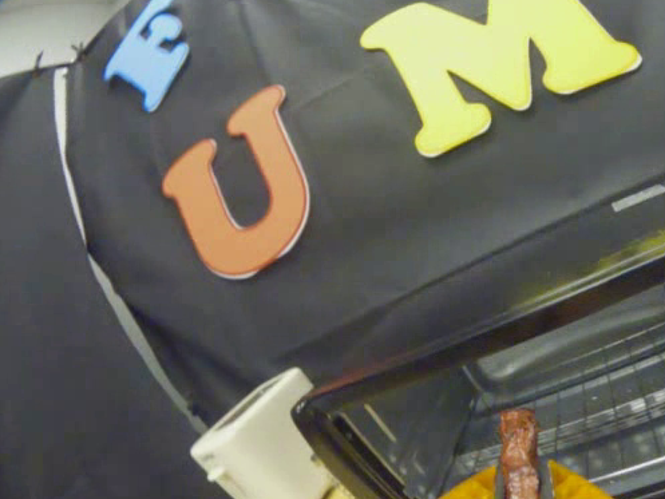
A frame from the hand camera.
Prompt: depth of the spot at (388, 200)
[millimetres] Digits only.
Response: 618

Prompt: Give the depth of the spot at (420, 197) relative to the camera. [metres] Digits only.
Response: 0.594

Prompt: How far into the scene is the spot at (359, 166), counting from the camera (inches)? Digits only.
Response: 25.1

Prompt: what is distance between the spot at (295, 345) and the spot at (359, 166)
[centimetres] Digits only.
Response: 33.8

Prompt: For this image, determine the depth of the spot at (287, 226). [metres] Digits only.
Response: 0.705

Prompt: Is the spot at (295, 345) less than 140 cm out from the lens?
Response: yes

